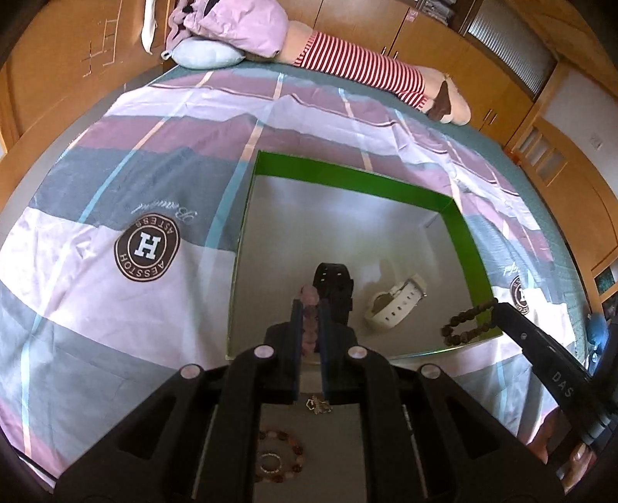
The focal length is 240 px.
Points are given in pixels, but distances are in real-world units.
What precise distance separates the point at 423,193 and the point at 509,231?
367mm

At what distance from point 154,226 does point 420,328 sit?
33.1 centimetres

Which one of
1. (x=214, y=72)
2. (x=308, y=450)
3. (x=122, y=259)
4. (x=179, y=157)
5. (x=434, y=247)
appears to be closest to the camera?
(x=308, y=450)

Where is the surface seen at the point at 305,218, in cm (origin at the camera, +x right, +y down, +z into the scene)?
(-0.4, -4.2, 29.4)

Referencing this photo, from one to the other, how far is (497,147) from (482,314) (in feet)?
4.902

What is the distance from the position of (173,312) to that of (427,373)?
21.0 centimetres

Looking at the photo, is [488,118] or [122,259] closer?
[122,259]

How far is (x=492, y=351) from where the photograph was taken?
25.7 cm

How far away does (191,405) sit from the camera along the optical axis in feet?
0.175

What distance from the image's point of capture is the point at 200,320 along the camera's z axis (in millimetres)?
197

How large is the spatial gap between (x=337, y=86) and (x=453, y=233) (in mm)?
651

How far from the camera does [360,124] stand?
50.4cm

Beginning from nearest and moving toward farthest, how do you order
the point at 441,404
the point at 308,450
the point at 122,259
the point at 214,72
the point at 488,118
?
the point at 441,404, the point at 308,450, the point at 122,259, the point at 214,72, the point at 488,118

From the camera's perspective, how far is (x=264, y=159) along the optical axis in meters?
0.245

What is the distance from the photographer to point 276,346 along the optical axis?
0.086 metres

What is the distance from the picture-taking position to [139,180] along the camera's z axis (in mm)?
256

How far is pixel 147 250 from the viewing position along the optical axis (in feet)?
0.705

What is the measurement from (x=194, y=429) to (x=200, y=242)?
21.6 cm

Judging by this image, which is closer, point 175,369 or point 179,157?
point 175,369

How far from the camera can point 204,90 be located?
43.1 cm

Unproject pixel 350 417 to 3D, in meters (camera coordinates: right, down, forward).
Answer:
(0.039, 0.156, 0.182)

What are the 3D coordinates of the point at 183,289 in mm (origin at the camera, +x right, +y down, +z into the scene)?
(-122, 38, 207)

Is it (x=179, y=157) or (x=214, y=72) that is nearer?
(x=179, y=157)
